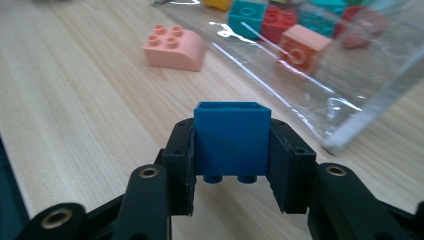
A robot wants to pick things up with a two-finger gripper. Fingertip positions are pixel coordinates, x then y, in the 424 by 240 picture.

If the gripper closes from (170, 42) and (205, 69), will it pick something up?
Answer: No

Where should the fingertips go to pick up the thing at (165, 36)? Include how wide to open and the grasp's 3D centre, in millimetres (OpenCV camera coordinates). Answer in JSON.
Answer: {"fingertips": [[135, 50], [216, 63]], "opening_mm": 76, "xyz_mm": [-32, -57, 193]}

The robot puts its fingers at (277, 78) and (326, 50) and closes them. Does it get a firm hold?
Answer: Yes

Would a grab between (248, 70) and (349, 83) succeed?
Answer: No

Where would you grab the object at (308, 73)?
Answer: [[251, 52], [347, 66]]

